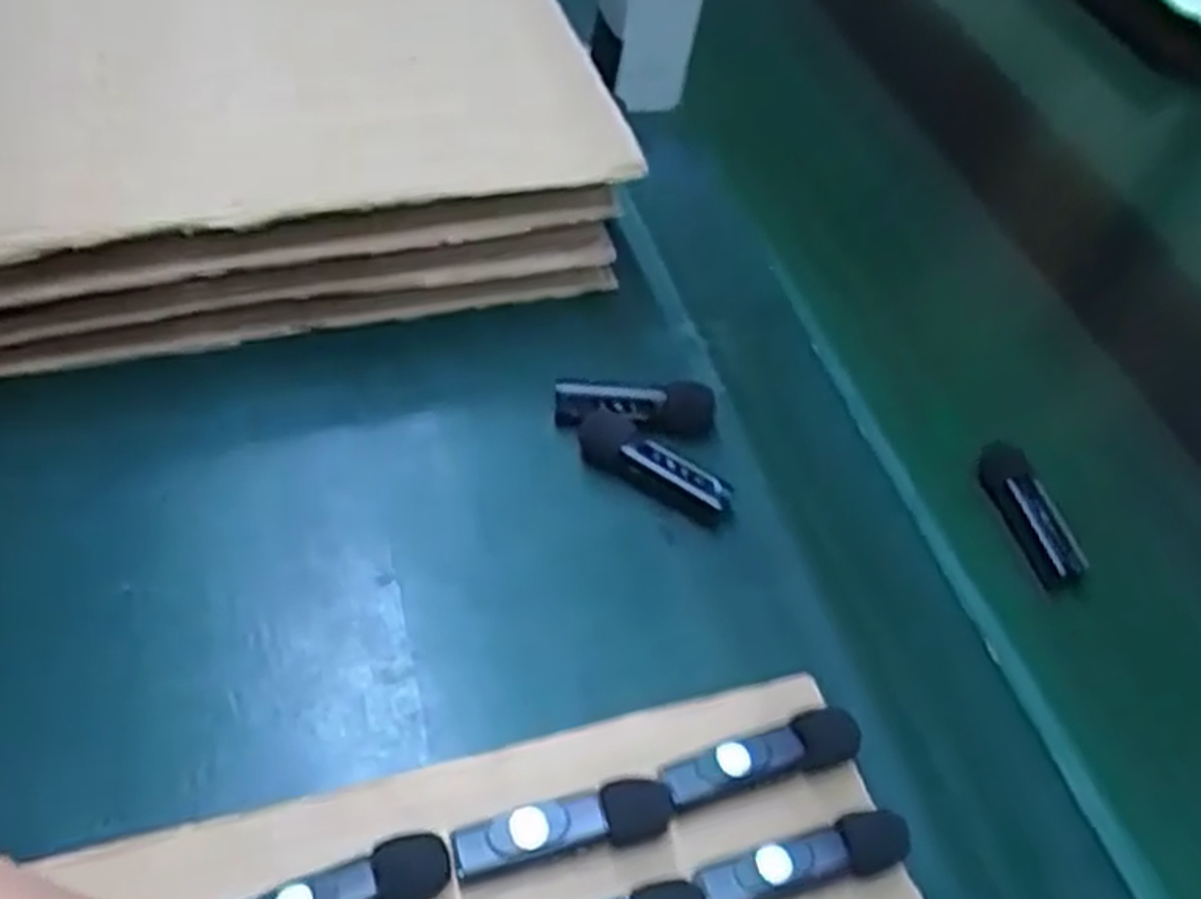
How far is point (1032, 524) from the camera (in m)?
0.414
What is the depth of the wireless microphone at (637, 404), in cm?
42.3
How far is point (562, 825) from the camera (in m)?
0.301
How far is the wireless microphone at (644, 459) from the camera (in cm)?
40.8
